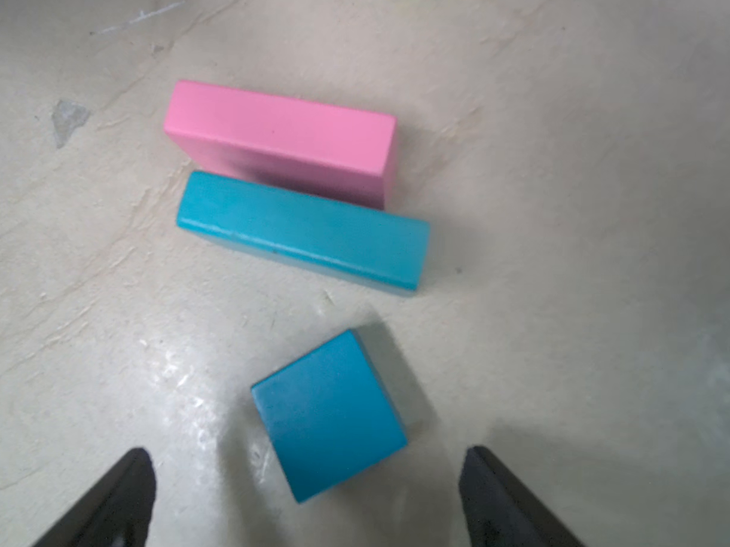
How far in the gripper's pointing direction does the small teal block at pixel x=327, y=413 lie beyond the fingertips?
0.9 centimetres.
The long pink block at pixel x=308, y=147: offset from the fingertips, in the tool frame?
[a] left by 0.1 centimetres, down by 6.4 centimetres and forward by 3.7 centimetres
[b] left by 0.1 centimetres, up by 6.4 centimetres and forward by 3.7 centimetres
b
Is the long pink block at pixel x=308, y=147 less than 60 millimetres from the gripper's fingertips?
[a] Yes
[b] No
b
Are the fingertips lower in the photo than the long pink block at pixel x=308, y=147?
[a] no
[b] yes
b
